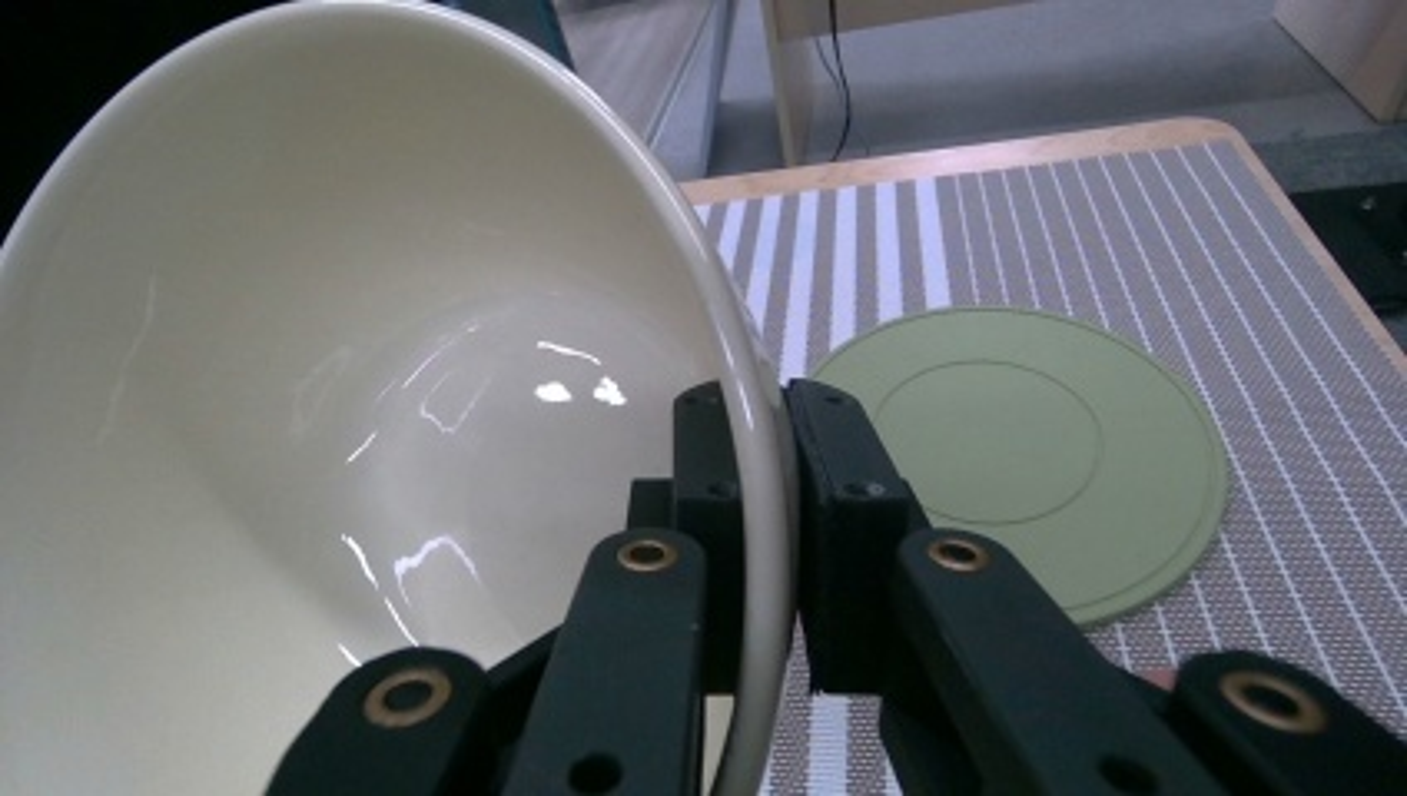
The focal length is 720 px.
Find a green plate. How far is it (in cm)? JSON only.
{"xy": [1053, 439], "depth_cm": 27.3}
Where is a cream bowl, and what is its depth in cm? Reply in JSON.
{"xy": [370, 300], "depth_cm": 17.3}
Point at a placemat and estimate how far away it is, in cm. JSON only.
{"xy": [1139, 240], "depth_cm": 34.4}
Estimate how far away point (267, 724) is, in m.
0.163
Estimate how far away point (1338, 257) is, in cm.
115.3
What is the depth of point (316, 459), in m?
0.175
